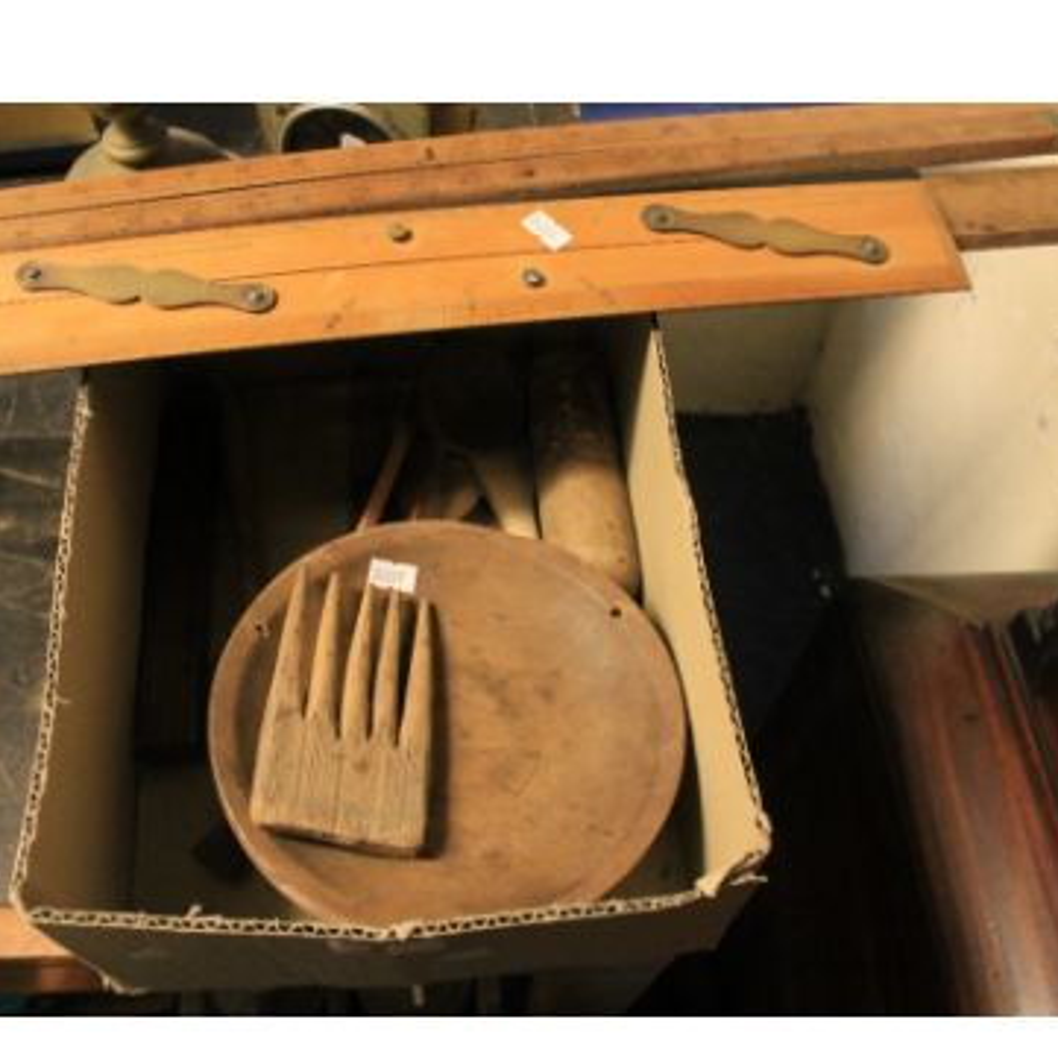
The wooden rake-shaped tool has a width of 8.1 centimetres.
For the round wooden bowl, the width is 23.4 centimetres.
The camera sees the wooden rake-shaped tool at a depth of 72.9 centimetres.
